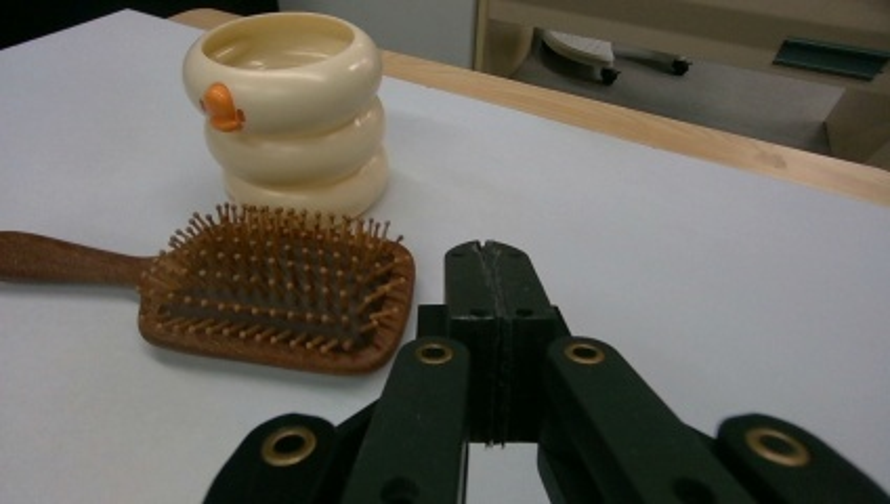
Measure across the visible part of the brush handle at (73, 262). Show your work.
Real size: about 2.0 cm
Edge pixels: (73, 281), (75, 244)
Size in pixels = sqrt((75 - 73)^2 + (281 - 244)^2) = 37 px
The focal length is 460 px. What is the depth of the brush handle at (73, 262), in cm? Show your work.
Distance = focal length * real size / size in pixels = 460 * 2.0 / 37 = 24.9 cm
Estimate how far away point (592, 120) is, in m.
0.421
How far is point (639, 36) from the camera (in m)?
1.246
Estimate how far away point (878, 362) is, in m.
0.220
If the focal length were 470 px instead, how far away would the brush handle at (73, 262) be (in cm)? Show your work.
Distance = focal length * real size / size in pixels = 470 * 2.0 / 37 = 25.4 cm
